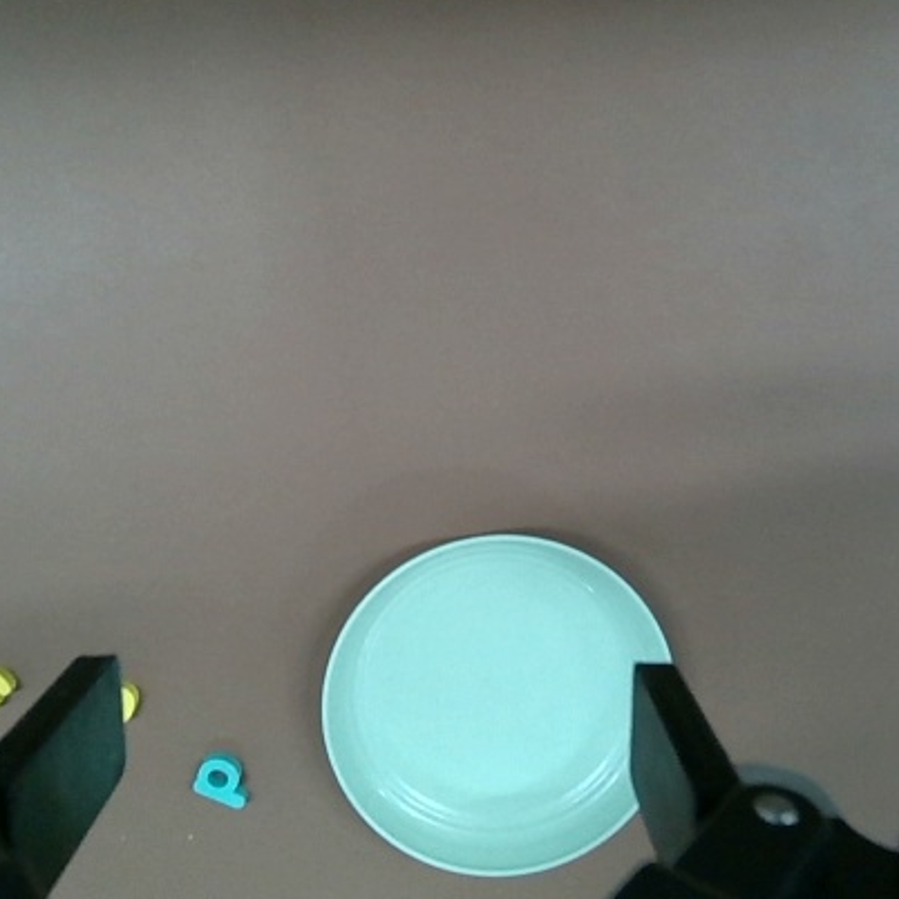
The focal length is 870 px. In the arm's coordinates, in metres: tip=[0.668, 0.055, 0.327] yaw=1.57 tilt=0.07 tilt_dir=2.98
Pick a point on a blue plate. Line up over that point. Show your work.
Blue plate: pixel (477, 669)
Going straight down, the gripper lands at: (410, 446)
Offset right in the image: about 0.036 m
Offset up in the image: about -0.131 m
Image right, in the arm's axes = (cos(yaw), sin(yaw)) = (cos(1.57), sin(1.57)) = (0.001, 1.000)
Image up, in the arm's axes = (-sin(yaw), cos(yaw)) = (-1.000, 0.001)
Move = offset right * image right + offset up * image up = 0.036 * (0.001, 1.000) + (-0.131) * (-1.000, 0.001) = (0.131, 0.036) m
New position = tip + move = (0.668, 0.055) + (0.131, 0.036) = (0.799, 0.091) m
Distance to move = sqrt(0.131^2 + 0.036^2) = 0.136 m
Lined up before moving (within 0.02 m)? 0.136 >= 0.02, so no
